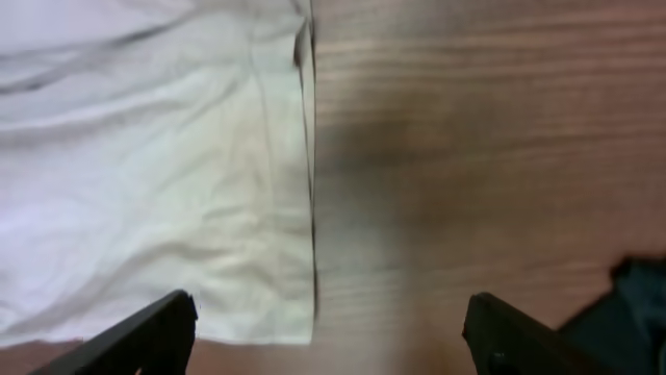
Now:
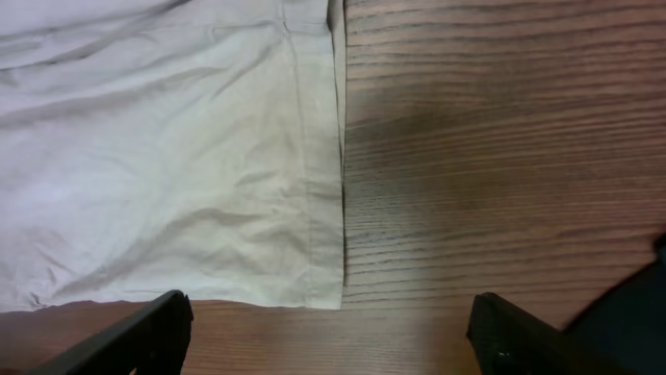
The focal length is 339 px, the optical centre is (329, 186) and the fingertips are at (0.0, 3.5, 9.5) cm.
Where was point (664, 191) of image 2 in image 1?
[619, 224]
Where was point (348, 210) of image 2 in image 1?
[318, 244]
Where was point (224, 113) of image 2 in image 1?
[189, 146]
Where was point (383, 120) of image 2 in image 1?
[353, 155]
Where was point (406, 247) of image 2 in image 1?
[377, 280]
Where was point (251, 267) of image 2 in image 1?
[217, 303]
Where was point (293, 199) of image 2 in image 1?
[262, 234]
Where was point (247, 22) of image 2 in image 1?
[211, 59]
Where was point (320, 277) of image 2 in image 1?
[290, 312]
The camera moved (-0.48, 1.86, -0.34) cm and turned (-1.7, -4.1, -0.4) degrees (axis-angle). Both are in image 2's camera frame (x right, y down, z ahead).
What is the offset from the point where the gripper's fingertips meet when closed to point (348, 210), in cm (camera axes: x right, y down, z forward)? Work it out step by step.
In image 1: (318, 244)
Lens distortion: small
With the camera's turn undone = (318, 244) rotated by (1.7, 4.1, 0.4) degrees = (342, 234)
Shift in y = 234 − 210 = 24 px
Pixels from centre = 234 − 186 = 48 px
Depth = (focal length × move down − pixels from centre × move ahead) / shift = (339 × 1.86 − 48 × (-0.34)) / 24 = (630.54 − (-16.32)) / 24 = 646.86 / 24 = 27.0 cm
Right of the camera = (x − centre x) × depth / focal length = (348 − 329) × 27.0 / 339 = 1.5 cm
Down from the camera = (y − centre y) × depth / focal length = (210 − 186) × 27.0 / 339 = 1.9 cm
Offset = (right, down, depth) − fingertips = (1.5, 1.9, 27.0) − (0.0, 3.5, 9.5) = (1.5, -1.6, 17.5) cm
If I closed now, would that point be between the fingertips? no
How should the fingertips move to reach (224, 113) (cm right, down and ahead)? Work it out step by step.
In image 1: (189, 146)
Lens distortion: small
With the camera's turn undone = (189, 146) rotated by (1.7, 4.1, 0.4) degrees = (216, 136)
Shift in y = 136 − 113 = 23 px
Pixels from centre = 136 − 186 = -50 px
Depth = (focal length × move down − pixels from centre × move ahead) / shift = (339 × 1.86 − (-50) × (-0.34)) / 23 = (630.54 − 17) / 23 = 613.54 / 23 = 26.7 cm
Right of the camera = (x − centre x) × depth / focal length = (224 − 329) × 26.7 / 339 = -8.3 cm
Down from the camera = (y − centre y) × depth / focal length = (113 − 186) × 26.7 / 339 = -5.7 cm
Offset = (right, down, depth) − fingertips = (-8.3, -5.7, 26.7) − (0.0, 3.5, 9.5) = (-8.3, -9.2, 17.2) cm
If I closed now, would that point be between the fingertips? no
